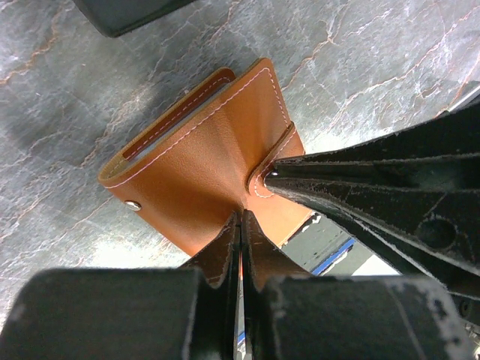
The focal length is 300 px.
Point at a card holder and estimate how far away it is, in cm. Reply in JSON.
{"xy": [199, 154], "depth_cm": 12.0}
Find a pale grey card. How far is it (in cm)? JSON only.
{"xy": [321, 241], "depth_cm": 24.2}
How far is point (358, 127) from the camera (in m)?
0.203
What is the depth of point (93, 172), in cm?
11.5
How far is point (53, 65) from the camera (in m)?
0.093
